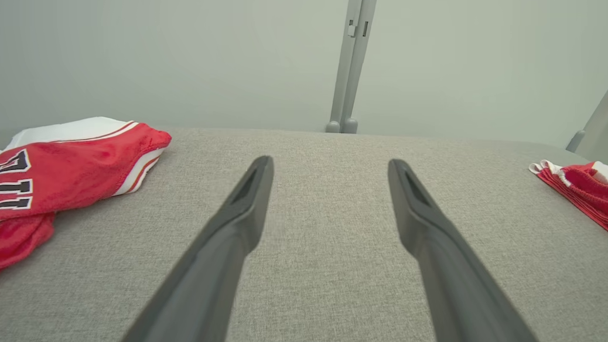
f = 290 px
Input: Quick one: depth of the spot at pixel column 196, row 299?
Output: 2.5in.
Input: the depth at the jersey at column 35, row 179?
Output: 9.0in.
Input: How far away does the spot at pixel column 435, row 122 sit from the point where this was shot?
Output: 32.7in.
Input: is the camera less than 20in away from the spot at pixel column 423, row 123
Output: No.
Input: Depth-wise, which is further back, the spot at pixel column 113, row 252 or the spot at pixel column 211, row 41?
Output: The spot at pixel column 211, row 41.
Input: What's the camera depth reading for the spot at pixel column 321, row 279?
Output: 9.0in.
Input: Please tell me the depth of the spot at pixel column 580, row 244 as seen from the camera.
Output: 11.4in.
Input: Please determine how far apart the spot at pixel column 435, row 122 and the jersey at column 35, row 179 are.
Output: 34.2in.
